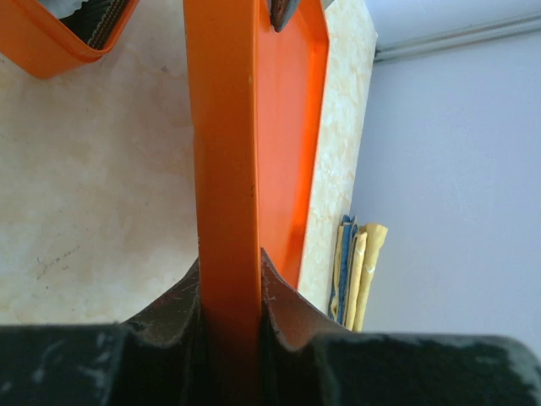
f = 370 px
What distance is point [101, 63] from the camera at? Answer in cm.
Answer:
Around 24.7cm.
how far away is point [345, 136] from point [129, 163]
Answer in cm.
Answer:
Around 44.6cm.
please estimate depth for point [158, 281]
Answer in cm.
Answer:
Around 29.5cm.
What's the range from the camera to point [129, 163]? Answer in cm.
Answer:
Around 26.9cm.
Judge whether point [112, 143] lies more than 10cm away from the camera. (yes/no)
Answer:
Yes.
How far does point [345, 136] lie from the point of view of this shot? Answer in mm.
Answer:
Around 640mm.
